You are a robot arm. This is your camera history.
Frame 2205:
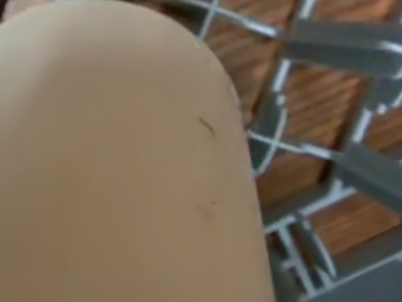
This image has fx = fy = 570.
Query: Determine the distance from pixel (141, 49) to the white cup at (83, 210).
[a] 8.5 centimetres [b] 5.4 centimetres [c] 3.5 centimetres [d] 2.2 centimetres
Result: c
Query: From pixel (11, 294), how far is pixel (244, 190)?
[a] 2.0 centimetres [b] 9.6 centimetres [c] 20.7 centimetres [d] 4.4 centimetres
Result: d
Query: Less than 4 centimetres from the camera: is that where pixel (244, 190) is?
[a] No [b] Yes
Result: a
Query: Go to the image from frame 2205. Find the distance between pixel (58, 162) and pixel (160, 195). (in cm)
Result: 1.5 centimetres
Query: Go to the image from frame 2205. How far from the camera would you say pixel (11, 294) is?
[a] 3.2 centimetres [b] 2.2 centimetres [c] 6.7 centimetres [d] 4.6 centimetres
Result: c
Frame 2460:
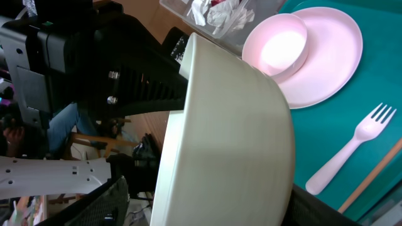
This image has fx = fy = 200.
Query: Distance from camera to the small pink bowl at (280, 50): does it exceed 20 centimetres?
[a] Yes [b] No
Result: a
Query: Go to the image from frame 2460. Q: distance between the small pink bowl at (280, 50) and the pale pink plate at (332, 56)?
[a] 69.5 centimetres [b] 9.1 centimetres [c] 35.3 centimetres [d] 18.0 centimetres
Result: b
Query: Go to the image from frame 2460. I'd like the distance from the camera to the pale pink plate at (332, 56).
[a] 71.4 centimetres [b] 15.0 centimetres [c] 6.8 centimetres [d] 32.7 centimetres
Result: d
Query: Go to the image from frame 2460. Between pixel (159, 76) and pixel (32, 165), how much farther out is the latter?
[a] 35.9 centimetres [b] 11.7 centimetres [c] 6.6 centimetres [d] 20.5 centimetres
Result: d
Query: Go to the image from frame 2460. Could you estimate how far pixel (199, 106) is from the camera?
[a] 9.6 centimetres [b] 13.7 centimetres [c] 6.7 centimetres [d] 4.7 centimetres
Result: c
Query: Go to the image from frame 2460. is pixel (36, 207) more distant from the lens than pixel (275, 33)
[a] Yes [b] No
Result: a
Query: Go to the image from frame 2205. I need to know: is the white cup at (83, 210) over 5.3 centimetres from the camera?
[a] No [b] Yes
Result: b
